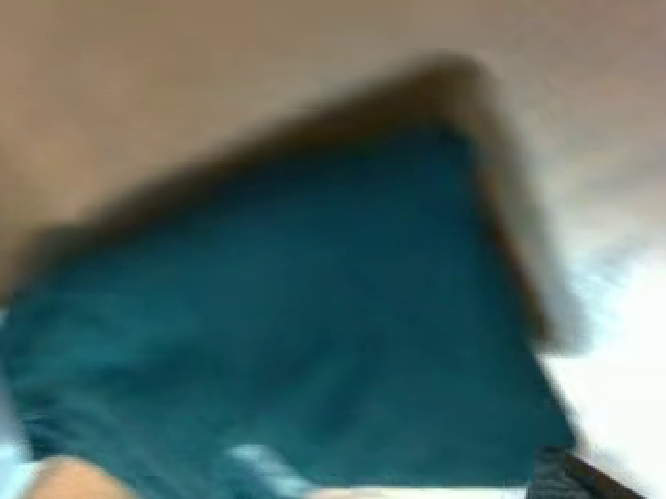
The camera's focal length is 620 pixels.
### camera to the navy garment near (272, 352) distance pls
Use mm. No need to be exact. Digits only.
203

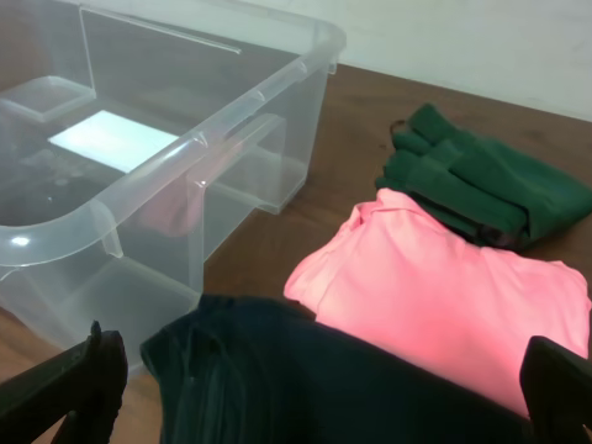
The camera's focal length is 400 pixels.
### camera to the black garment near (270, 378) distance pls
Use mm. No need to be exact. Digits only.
205

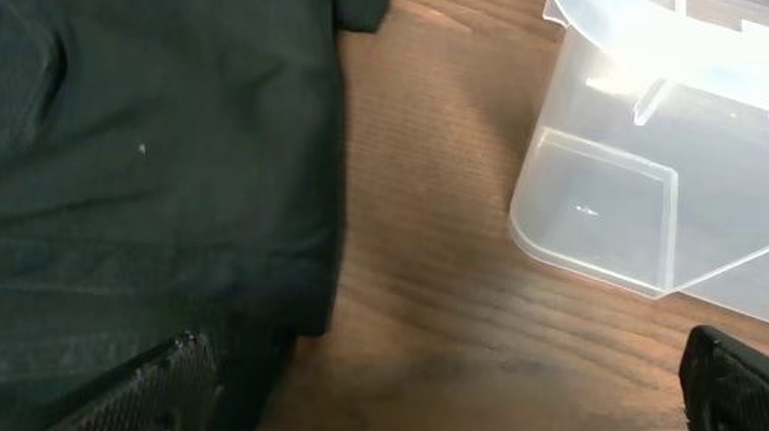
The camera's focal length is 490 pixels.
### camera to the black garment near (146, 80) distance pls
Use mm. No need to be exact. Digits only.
240

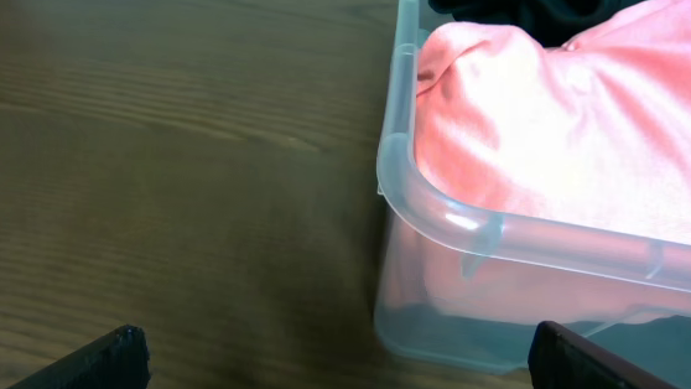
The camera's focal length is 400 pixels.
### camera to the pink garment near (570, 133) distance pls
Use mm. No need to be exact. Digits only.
153

